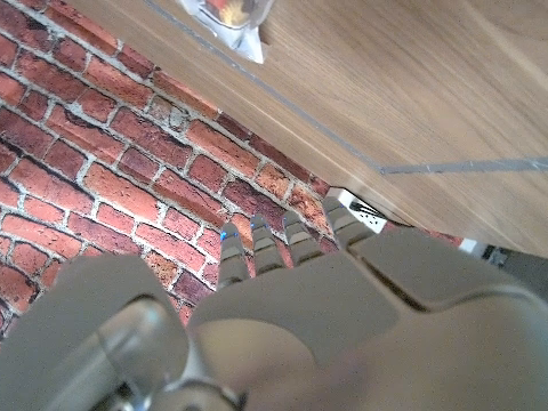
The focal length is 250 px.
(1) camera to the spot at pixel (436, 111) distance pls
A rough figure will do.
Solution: approx. 25 cm
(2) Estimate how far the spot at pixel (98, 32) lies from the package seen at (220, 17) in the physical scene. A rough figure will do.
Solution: approx. 56 cm
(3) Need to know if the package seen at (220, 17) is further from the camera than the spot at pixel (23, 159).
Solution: no
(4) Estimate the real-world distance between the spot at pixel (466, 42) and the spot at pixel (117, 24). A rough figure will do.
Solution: approx. 57 cm
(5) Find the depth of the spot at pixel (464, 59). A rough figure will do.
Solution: approx. 20 cm
